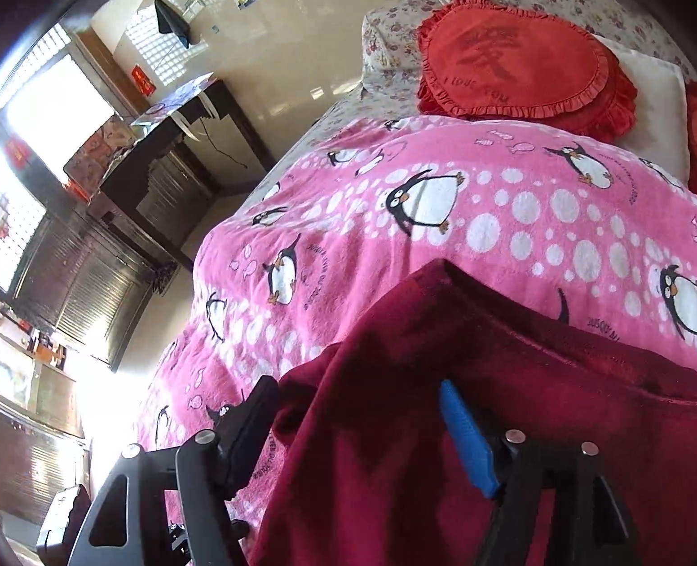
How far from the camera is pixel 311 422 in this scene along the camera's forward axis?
107 mm

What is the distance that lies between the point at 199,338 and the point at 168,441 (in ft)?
0.406

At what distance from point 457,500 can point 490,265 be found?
116mm

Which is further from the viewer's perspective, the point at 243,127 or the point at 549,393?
the point at 243,127

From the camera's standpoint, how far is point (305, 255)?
204 mm

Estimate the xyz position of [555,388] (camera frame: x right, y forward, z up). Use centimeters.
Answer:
(8.5, 8.4, -4.1)

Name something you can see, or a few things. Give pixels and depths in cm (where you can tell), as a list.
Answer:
- red ruffled cushion [519,58]
- garment [443,440]: 10.3 cm
- dark desk [134,168]
- blanket [487,215]: 13.9 cm

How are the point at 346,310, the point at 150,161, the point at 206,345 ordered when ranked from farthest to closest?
the point at 150,161 > the point at 206,345 > the point at 346,310

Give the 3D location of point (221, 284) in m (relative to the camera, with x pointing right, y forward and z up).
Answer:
(-0.129, 0.261, 0.000)

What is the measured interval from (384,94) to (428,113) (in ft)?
0.682

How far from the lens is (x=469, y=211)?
0.479 ft

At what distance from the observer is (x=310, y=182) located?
0.347 metres

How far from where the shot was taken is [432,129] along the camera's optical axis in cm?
21.8

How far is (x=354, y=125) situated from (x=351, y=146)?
9.3 cm

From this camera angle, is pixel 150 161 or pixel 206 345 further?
pixel 150 161

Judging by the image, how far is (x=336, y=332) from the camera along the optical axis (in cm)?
16.7

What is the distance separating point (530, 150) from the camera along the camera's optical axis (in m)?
0.143

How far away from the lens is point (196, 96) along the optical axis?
0.982m
